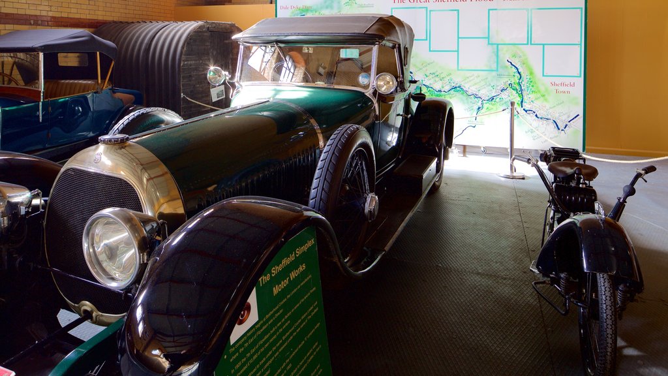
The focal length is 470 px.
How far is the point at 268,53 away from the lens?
366 cm

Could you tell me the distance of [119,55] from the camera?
7848 mm

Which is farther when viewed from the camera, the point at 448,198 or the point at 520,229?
the point at 448,198

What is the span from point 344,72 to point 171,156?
1.79 m

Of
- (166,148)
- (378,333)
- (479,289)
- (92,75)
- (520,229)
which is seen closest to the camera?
(166,148)

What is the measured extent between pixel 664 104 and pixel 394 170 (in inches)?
206

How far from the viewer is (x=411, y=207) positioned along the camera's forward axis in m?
3.58

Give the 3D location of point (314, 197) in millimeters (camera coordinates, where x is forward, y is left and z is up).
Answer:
(2387, 97, -48)

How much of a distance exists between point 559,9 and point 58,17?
7929mm

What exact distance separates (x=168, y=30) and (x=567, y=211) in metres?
6.86

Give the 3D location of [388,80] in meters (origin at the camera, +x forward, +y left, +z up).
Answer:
(3.34, -0.38, 0.76)

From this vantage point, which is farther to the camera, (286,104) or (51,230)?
(286,104)

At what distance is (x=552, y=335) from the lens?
8.84 feet

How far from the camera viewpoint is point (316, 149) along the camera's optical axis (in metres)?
2.93

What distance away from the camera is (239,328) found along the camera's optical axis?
57.7 inches

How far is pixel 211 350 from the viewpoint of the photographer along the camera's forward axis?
1.32 meters

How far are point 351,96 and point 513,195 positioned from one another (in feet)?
9.17

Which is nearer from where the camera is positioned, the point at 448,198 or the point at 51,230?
the point at 51,230

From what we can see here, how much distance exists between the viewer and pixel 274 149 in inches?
101

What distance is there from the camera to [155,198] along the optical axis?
1.90m

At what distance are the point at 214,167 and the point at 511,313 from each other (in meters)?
2.01

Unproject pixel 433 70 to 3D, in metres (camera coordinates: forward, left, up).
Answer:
(7.39, -1.55, 1.84)

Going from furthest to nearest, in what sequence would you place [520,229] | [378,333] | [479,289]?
1. [520,229]
2. [479,289]
3. [378,333]
